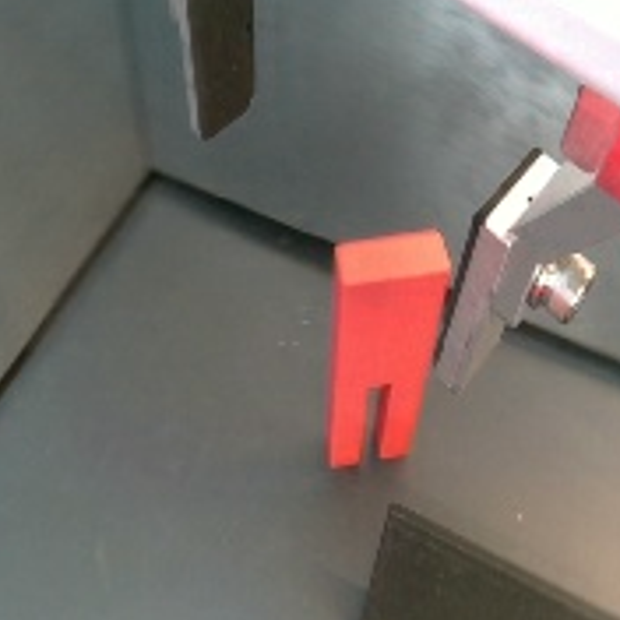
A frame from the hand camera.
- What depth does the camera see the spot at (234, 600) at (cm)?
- Roughly 23.8cm
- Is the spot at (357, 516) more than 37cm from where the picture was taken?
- No
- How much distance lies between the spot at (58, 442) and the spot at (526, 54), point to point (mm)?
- Roughly 289mm
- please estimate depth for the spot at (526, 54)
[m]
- Roughly 0.299m
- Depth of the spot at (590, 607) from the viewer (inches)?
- Roughly 8.0in
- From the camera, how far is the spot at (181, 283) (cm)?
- Roughly 32.8cm
